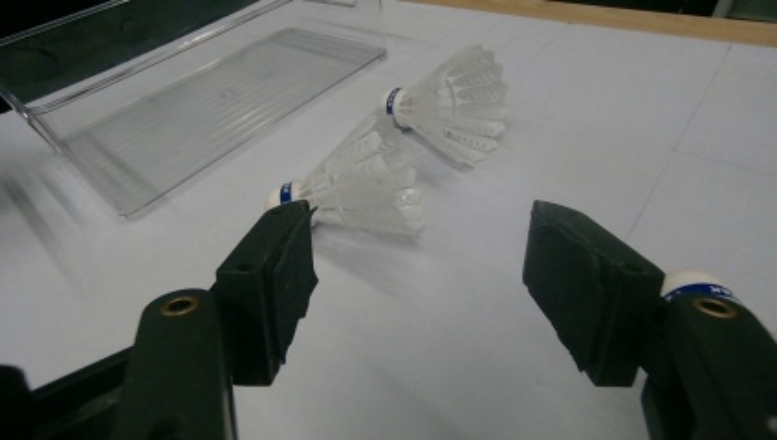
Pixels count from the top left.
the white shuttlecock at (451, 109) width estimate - 5.9 centimeters
